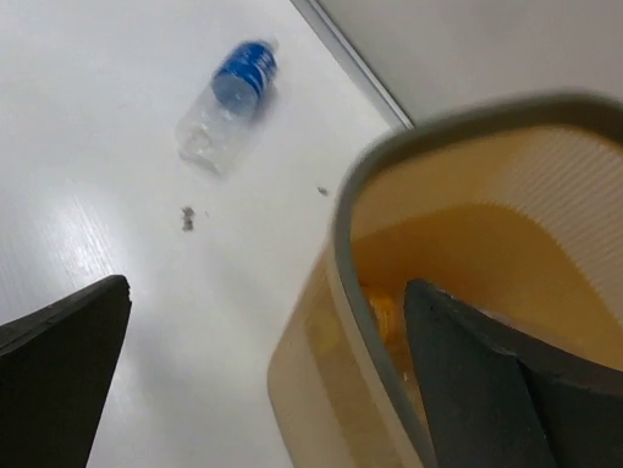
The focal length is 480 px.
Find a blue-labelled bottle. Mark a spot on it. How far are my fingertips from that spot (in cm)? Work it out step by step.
Where the fingertips would meet: pixel (264, 289), depth ≈ 14.9 cm
Blue-labelled bottle: pixel (211, 132), depth ≈ 59.2 cm
Ahead = object depth - fingertip depth = 59.2 - 14.9 = 44.3 cm
Right of the fingertips ≈ -8.2 cm
Down from the fingertips ≈ -13.6 cm
Straight-line distance = √(ahead² + right² + down²) = √(44.3² + (-8.2)² + (-13.6)²) = 47.1 cm
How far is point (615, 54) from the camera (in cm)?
43.6
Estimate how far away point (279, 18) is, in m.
0.721
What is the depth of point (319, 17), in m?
0.743
